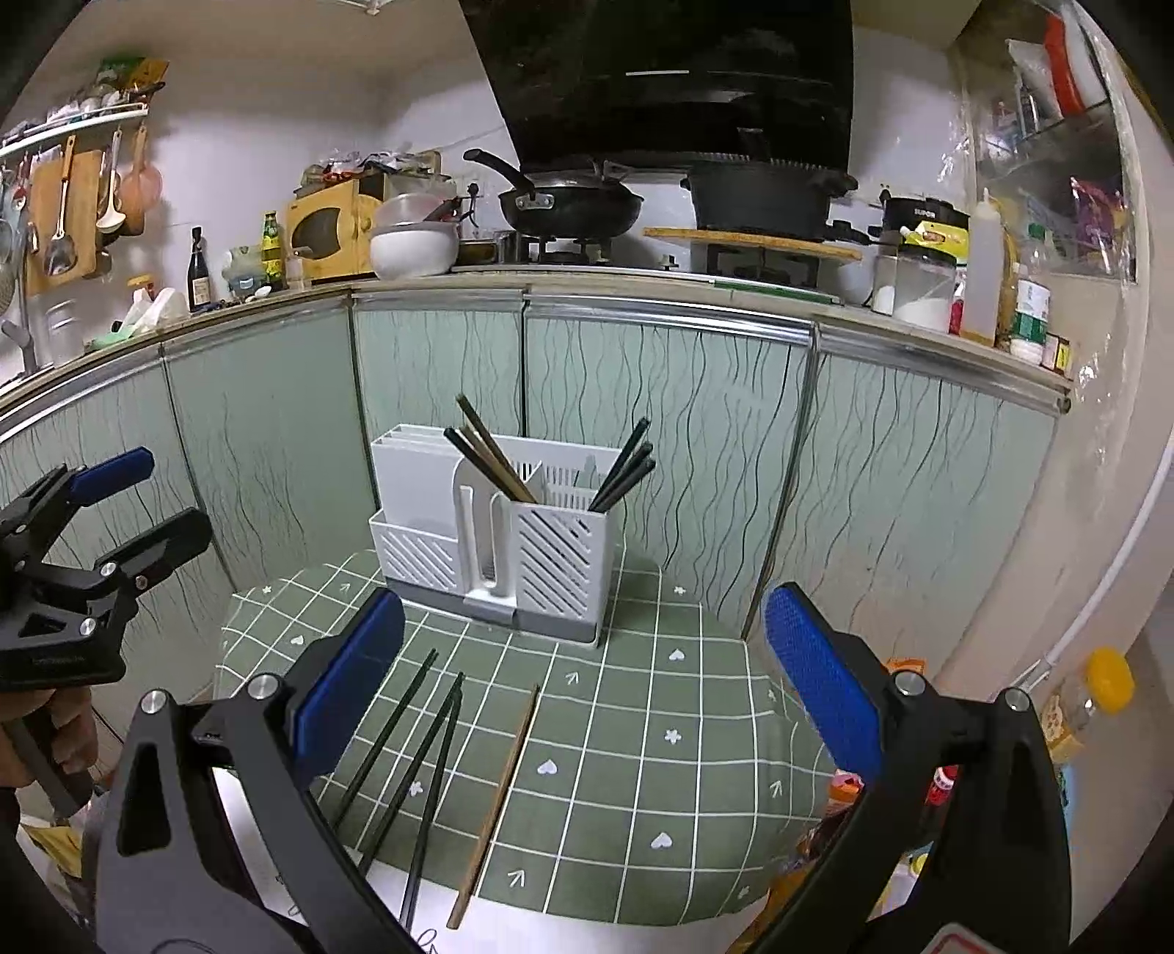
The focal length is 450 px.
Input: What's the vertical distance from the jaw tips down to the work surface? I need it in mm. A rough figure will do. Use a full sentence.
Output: The fingertips are 263 mm off the work surface.
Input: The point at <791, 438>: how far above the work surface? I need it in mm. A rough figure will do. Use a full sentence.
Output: The point at <791, 438> is 135 mm above the work surface.
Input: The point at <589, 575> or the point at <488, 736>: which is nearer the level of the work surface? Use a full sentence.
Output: The one that's lower is the point at <488, 736>.
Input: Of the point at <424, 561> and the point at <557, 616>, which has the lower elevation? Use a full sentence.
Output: The one that's lower is the point at <557, 616>.
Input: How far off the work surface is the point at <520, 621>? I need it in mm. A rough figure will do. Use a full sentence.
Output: Relative to the work surface, the height of the point at <520, 621> is 21 mm.
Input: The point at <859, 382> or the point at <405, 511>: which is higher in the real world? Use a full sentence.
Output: The one that's higher is the point at <859, 382>.
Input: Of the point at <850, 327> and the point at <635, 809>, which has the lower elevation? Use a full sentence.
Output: Of the point at <850, 327> and the point at <635, 809>, the point at <635, 809> is lower.
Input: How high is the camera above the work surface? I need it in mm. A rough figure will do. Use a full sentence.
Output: The camera is 354 mm above the work surface.
